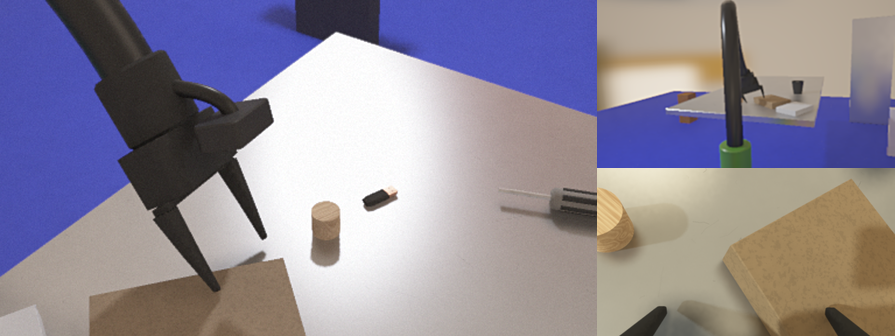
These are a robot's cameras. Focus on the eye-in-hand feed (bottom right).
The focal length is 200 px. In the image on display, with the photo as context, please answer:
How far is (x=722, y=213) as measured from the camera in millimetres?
153

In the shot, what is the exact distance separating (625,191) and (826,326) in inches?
6.12

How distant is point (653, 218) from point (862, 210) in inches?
6.04

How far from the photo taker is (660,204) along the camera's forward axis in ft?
0.466

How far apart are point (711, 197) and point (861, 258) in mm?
117

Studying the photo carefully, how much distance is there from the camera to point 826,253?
0.426ft

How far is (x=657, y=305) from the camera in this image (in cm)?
12.2

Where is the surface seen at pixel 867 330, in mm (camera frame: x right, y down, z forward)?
(73, 47, 120)

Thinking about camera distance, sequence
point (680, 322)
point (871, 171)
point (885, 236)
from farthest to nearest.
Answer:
point (871, 171)
point (885, 236)
point (680, 322)

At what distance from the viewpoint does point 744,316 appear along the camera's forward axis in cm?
13.4

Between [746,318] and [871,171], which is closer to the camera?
[746,318]

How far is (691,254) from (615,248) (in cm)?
4.5

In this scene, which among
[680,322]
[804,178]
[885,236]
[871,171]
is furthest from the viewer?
[871,171]

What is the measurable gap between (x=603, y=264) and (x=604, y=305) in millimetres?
24

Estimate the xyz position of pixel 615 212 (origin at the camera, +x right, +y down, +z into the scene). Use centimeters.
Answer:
(-7.0, -2.1, 10.7)

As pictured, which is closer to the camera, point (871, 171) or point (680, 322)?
point (680, 322)

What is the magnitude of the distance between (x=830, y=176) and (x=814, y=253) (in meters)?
0.112

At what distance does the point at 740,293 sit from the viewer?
0.138m

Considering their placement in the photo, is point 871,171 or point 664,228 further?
point 871,171

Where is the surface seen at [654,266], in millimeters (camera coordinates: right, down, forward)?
(-59, 9, 128)

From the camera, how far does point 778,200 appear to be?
17.2 cm

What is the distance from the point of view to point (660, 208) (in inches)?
5.56

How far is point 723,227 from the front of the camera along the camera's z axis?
0.492ft
